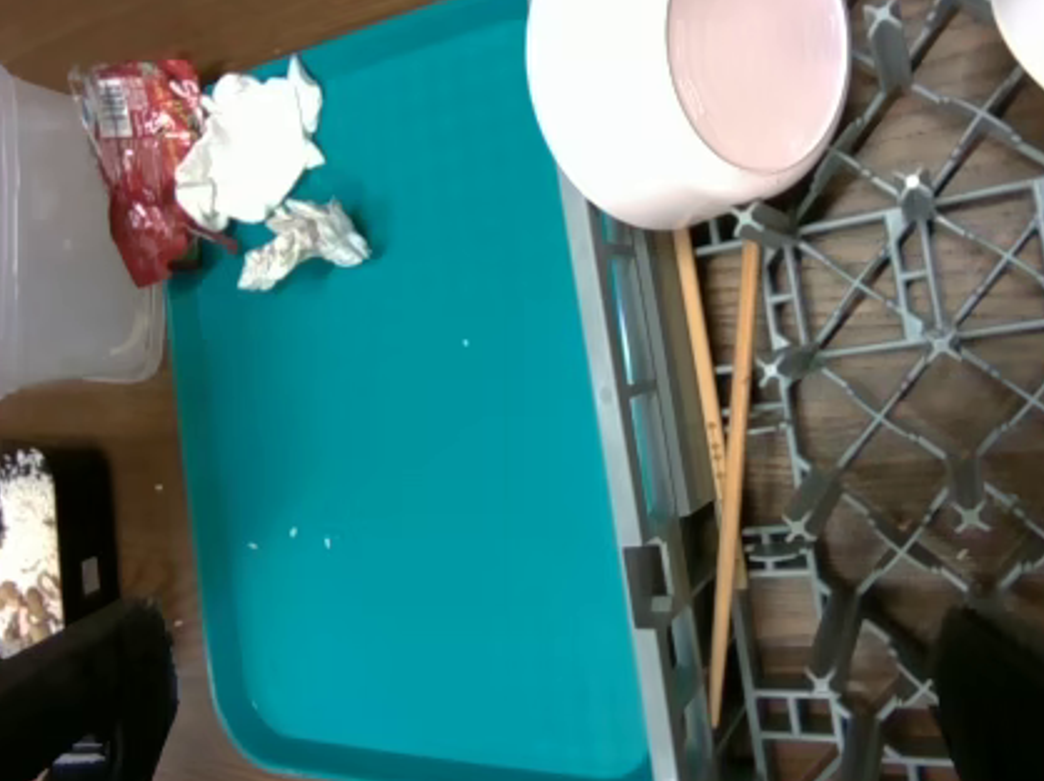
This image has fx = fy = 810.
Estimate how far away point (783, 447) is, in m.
0.348
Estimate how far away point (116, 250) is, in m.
0.493
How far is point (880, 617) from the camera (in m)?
0.328
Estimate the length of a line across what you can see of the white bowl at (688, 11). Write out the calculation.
Physical span ≈ 10.8 cm
Opposite edges: (528, 64), (847, 64)
Span in the image = 847 − 528 = 319 px
